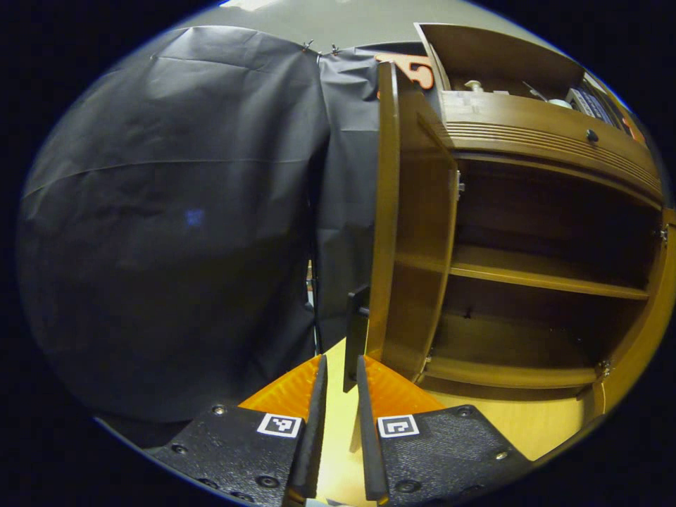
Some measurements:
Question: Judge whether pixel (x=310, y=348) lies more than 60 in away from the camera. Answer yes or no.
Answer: No.

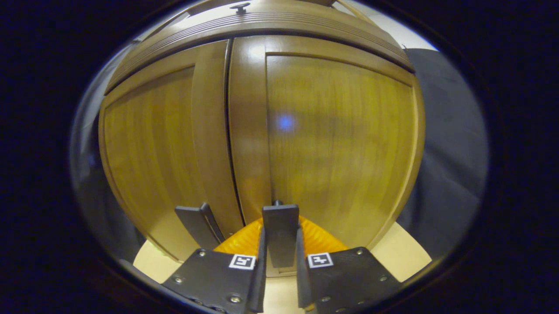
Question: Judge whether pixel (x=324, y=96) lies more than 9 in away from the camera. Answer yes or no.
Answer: No.

